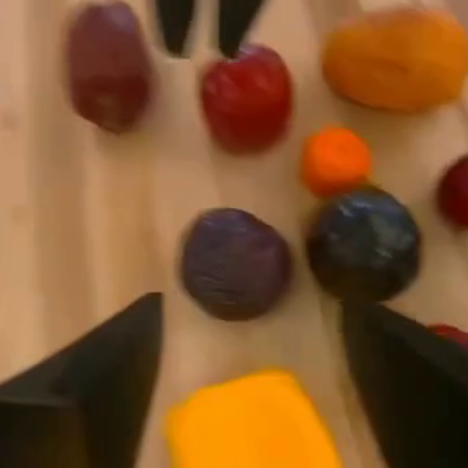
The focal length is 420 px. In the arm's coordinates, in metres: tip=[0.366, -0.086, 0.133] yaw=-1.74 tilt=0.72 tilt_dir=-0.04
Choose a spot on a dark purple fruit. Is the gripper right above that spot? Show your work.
Dark purple fruit: pixel (237, 265)
Going straight down, the gripper lands at: (268, 361)
Offset right in the picture ≈ -0.013 m
Offset up in the picture ≈ 0.043 m
Picture right, in the arm's axes = (cos(yaw), sin(yaw)) = (cos(-1.74), sin(-1.74)) = (-0.168, -0.986)
Picture up, in the arm's axes = (-sin(yaw), cos(yaw)) = (0.986, -0.168)
Move = offset right · picture right + offset up · picture up = -0.013 · (-0.168, -0.986) + 0.043 · (0.986, -0.168) = (0.045, 0.006) m
Target = tip + move = (0.366, -0.086) + (0.045, 0.006) = (0.411, -0.080) m
Distance to move = √(0.045² + 0.006²) = 0.045 m
Lined up (within 0.02 m)? 0.045 ≥ 0.02, so no
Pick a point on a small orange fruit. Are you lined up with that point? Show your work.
Small orange fruit: pixel (336, 157)
Going straight down, the gripper lands at: (268, 361)
Offset right in the picture ≈ 0.045 m
Offset up in the picture ≈ 0.112 m
Picture right, in the arm's axes = (cos(yaw), sin(yaw)) = (cos(-1.74), sin(-1.74)) = (-0.168, -0.986)
Picture up, in the arm's axes = (-sin(yaw), cos(yaw)) = (0.986, -0.168)
Move = offset right · picture right + offset up · picture up = 0.045 · (-0.168, -0.986) + 0.112 · (0.986, -0.168) = (0.103, -0.063) m
Target = tip + move = (0.366, -0.086) + (0.103, -0.063) = (0.469, -0.149) m
Distance to move = √(0.103² + (-0.063)²) = 0.121 m
Lined up (within 0.02 m)? 0.121 ≥ 0.02, so no
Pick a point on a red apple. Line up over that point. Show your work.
Red apple: pixel (246, 85)
Going straight down, the gripper lands at: (268, 361)
Offset right in the picture ≈ -0.005 m
Offset up in the picture ≈ 0.149 m
Picture right, in the arm's axes = (cos(yaw), sin(yaw)) = (cos(-1.74), sin(-1.74)) = (-0.168, -0.986)
Picture up, in the arm's axes = (-sin(yaw), cos(yaw)) = (0.986, -0.168)
Move = offset right · picture right + offset up · picture up = -0.005 · (-0.168, -0.986) + 0.149 · (0.986, -0.168) = (0.148, -0.020) m
Target = tip + move = (0.366, -0.086) + (0.148, -0.020) = (0.514, -0.106) m
Distance to move = √(0.148² + (-0.020)²) = 0.149 m
Lined up already (within 0.02 m)? 0.149 ≥ 0.02, so no
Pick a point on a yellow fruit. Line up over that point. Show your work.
Yellow fruit: pixel (398, 52)
Going straight down, the gripper lands at: (268, 361)
Offset right in the picture ≈ 0.084 m
Offset up in the picture ≈ 0.169 m
Picture right, in the arm's axes = (cos(yaw), sin(yaw)) = (cos(-1.74), sin(-1.74)) = (-0.168, -0.986)
Picture up, in the arm's axes = (-sin(yaw), cos(yaw)) = (0.986, -0.168)
Move = offset right · picture right + offset up · picture up = 0.084 · (-0.168, -0.986) + 0.169 · (0.986, -0.168) = (0.153, -0.111) m
Target = tip + move = (0.366, -0.086) + (0.153, -0.111) = (0.519, -0.197) m
Distance to move = √(0.153² + (-0.111)²) = 0.189 m
Lined up already (within 0.02 m)? 0.189 ≥ 0.02, so no
